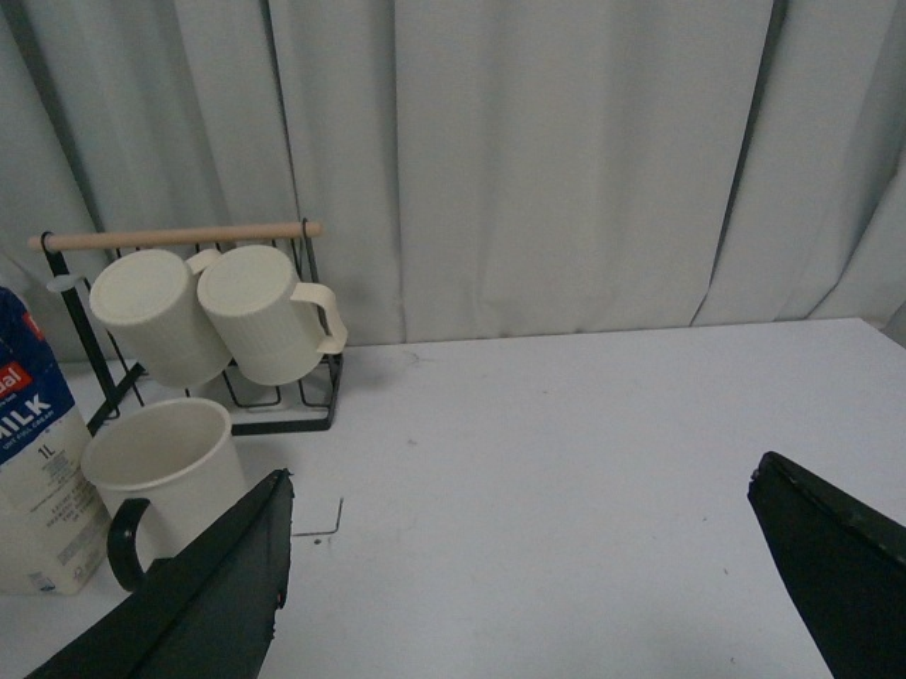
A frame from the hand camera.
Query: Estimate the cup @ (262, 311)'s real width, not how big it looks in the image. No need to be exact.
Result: About 8 cm across.
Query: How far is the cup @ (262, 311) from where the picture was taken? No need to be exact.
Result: The camera is 42 cm from the cup @ (262, 311).
